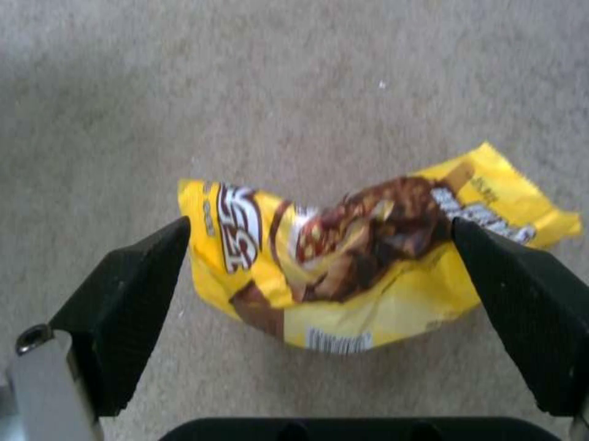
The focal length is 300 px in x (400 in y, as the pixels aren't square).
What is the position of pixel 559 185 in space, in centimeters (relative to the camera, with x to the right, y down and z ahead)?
(14.7, -1.6, 16.4)

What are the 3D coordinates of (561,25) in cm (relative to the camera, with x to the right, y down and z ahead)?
(17.9, -10.0, 19.9)

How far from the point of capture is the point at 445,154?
0.175 meters

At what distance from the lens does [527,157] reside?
170mm

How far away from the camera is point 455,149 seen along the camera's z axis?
0.176 meters

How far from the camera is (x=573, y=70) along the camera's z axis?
0.610ft

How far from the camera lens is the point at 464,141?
6.95 inches

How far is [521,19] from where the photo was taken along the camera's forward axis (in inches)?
8.01

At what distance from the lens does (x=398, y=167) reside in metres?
0.177

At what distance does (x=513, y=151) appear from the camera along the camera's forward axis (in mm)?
172

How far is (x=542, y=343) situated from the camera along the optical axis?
0.078 meters
